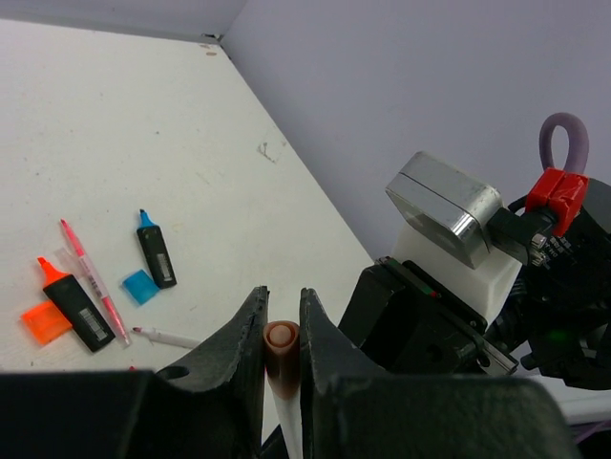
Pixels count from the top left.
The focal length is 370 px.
Operator: To move the orange highlighter @ (62, 287) closer to the middle of the picture, which way would it have to go, left or right?
Robot: Right.
Operator: Relative to the orange highlighter @ (62, 287), is the camera's pointing error a rightward one?
Robot: Yes.
